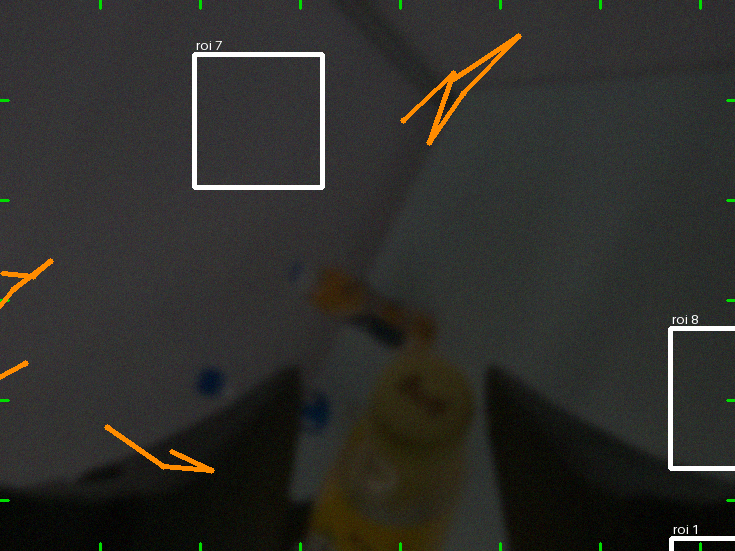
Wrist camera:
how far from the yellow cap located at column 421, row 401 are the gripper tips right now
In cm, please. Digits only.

1.2

